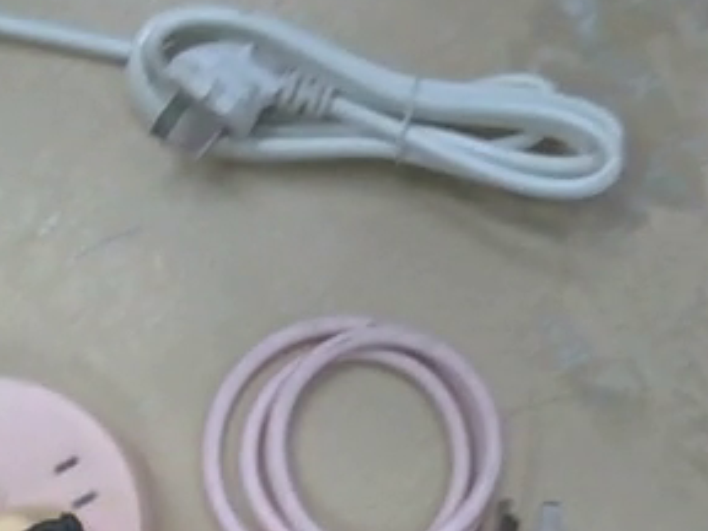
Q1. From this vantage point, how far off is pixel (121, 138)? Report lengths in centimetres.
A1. approximately 39.9 cm

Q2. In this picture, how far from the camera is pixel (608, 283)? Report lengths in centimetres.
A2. approximately 39.7 cm

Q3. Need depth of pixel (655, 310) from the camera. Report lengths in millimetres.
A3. approximately 395 mm

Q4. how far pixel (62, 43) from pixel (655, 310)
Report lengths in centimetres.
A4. approximately 23.9 cm

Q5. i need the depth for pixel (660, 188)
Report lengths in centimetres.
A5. approximately 40.6 cm

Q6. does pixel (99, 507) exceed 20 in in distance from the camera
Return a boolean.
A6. false

